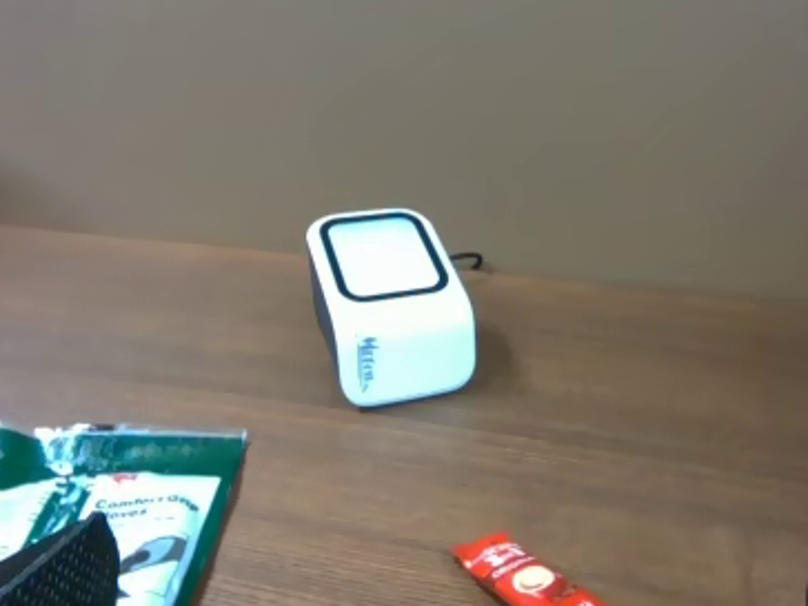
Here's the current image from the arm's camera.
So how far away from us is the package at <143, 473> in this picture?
Maybe 37.5 centimeters.
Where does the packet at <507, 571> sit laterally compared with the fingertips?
That's 1.8 centimeters right.
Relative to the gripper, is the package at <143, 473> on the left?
Yes
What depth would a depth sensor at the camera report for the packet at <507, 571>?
Looks like 31.8 centimeters.
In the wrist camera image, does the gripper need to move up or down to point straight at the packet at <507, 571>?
Down, as the camera sees it.
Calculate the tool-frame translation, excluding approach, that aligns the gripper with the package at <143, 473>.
Move 16.9 centimeters left and 17.0 centimeters down.
